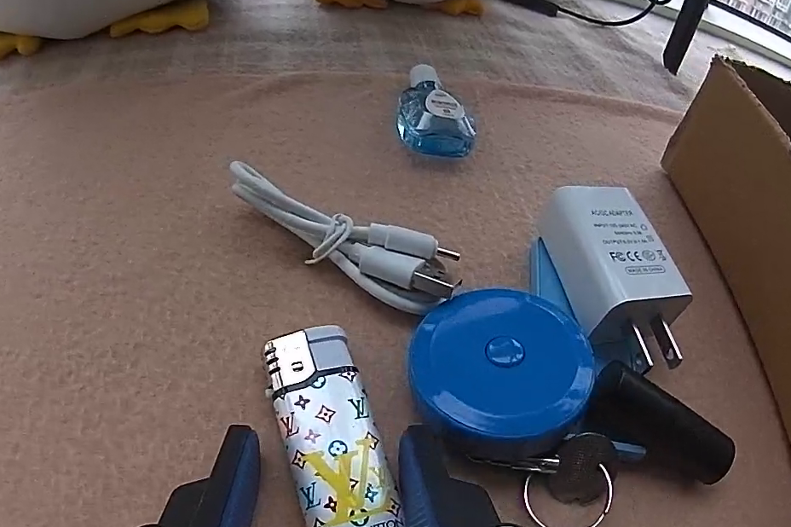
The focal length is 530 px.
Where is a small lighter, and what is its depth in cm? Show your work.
Location: (347, 490)
Edge pixels: (300, 500), (391, 474)
Size in the image = √((391 − 300)² + (500 − 474)²) = 95 px
True size ≈ 2.0 cm
Distance from the camera = focal length × true size / size in the image = 530 × 2.0 / 95 = 11.2 cm
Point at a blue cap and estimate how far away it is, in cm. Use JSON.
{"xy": [499, 363], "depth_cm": 11.9}
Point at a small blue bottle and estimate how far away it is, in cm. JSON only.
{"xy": [436, 124], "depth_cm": 17.3}
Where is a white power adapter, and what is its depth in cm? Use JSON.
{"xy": [621, 282], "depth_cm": 12.4}
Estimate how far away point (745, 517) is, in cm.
11.3
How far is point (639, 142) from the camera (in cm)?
20.7
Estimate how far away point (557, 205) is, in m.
0.147
